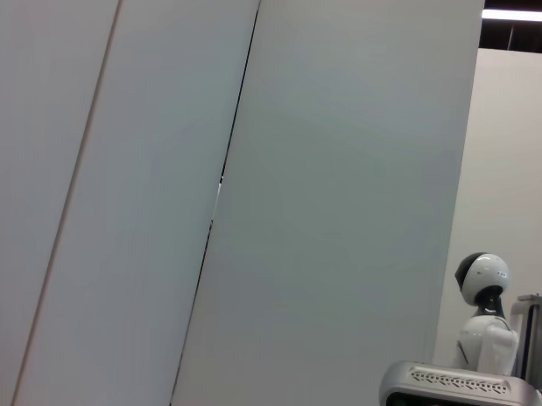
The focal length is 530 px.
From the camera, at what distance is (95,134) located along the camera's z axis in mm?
555

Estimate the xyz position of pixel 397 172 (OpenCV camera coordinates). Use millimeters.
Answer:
(206, -49, 868)

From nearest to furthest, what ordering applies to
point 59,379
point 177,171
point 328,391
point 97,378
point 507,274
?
point 59,379 → point 97,378 → point 177,171 → point 328,391 → point 507,274

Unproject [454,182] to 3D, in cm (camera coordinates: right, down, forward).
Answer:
(29.0, -3.3, 85.2)

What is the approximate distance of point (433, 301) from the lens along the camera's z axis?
835mm

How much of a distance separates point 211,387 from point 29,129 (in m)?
0.559

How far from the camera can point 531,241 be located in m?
3.578

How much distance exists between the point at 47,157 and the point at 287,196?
467mm

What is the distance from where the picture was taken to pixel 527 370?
2.501 meters

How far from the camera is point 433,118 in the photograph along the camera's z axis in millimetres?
867

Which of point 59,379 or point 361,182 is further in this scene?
point 361,182

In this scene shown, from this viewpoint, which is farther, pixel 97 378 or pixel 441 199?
pixel 441 199

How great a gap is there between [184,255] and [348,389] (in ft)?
1.088

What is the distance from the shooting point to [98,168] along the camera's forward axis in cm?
56.6

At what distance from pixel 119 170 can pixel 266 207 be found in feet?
1.126

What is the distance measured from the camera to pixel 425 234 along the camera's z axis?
0.849m

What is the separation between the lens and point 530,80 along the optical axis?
384.0cm

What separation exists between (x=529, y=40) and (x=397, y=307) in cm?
478.1

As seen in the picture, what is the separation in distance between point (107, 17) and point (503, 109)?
12.337 feet

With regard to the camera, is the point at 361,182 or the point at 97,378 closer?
the point at 97,378

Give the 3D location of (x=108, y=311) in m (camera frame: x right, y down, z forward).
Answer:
(-0.193, 0.129, 0.633)

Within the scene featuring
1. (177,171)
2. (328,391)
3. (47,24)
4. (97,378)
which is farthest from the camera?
(328,391)

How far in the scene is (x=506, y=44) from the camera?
483.7cm
